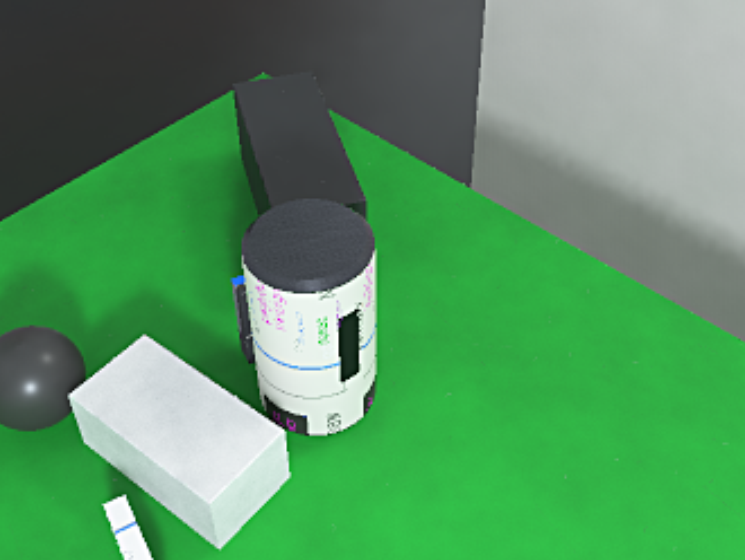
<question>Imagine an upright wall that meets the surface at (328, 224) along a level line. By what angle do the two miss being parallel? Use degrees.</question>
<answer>90</answer>
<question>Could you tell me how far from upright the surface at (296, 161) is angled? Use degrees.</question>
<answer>90</answer>
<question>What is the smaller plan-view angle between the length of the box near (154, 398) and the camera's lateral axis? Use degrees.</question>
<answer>38</answer>
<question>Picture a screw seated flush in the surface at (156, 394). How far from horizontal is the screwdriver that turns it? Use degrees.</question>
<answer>90</answer>
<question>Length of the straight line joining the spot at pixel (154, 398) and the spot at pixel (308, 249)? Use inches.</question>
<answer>4.6</answer>
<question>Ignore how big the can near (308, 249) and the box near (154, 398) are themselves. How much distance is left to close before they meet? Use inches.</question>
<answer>0.8</answer>
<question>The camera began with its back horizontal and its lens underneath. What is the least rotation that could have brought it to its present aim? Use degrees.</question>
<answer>44</answer>
